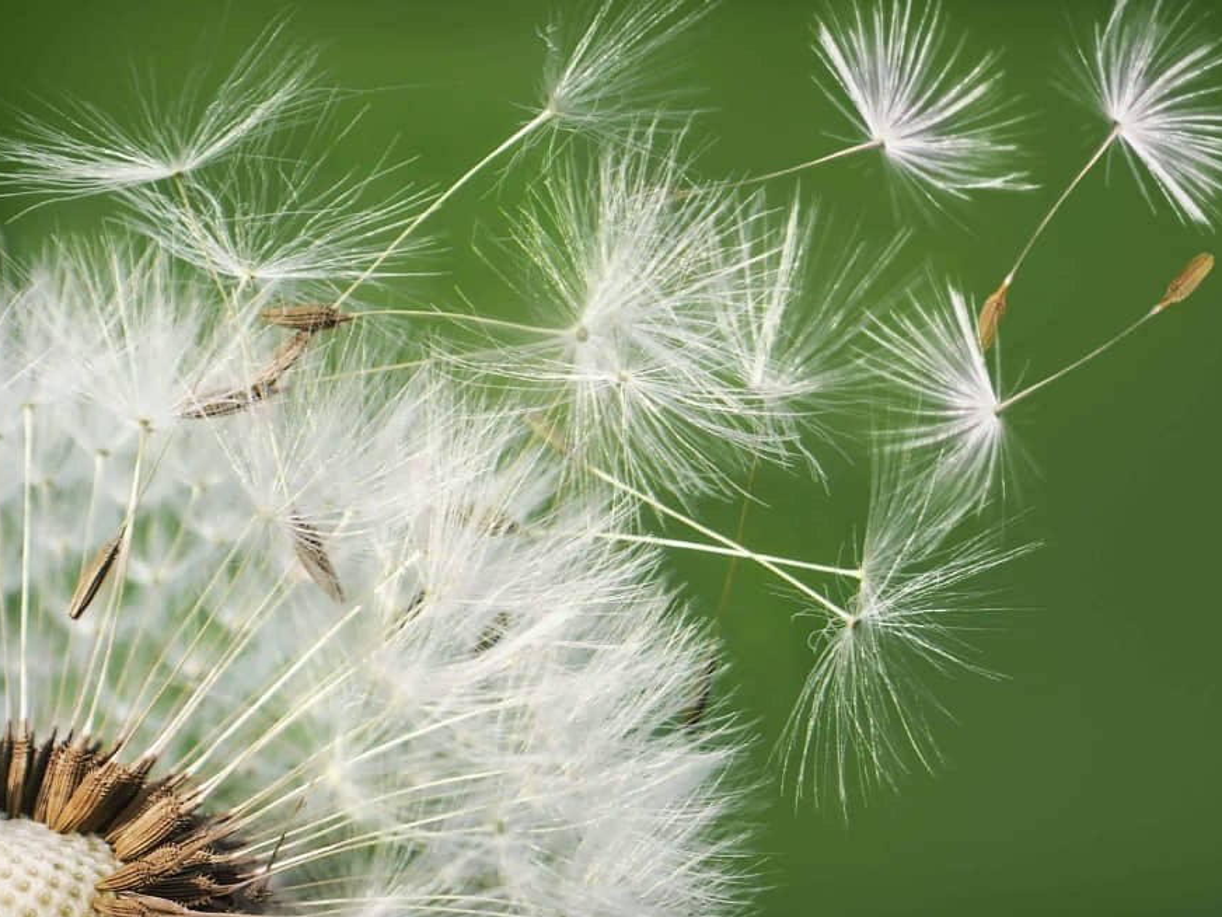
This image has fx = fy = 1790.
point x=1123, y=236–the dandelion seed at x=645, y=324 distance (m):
0.03
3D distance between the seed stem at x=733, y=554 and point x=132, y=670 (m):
0.02
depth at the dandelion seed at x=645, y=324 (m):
0.07
